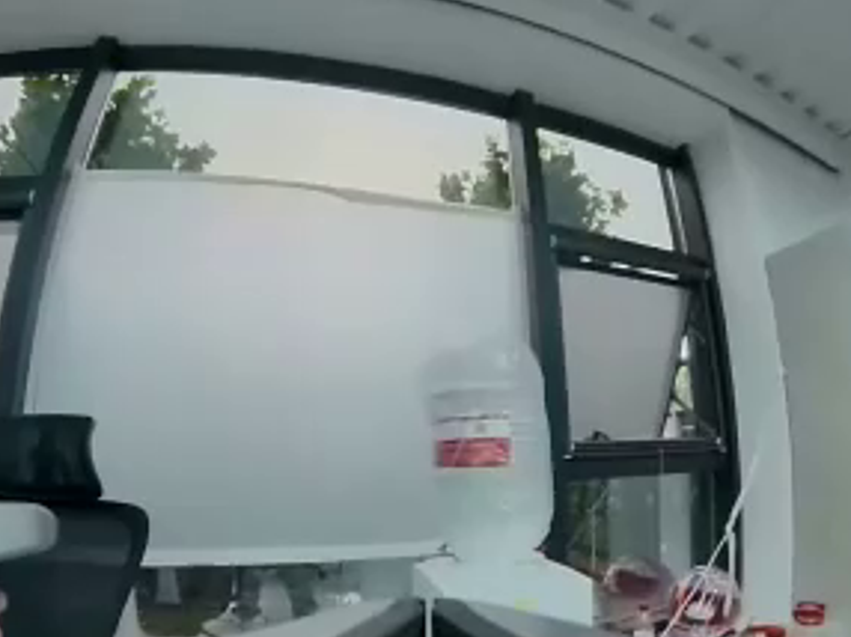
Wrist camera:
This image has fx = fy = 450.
Operator: How wide does the bottle at pixel column 483, row 391 measure?
Robot: about 22.6 cm
Operator: What's the end-to-end length of the bottle at pixel column 483, row 391?
Robot: about 41.4 cm
Operator: In this picture, how far from the camera is the bottle at pixel column 483, row 391?
Robot: about 85.8 cm
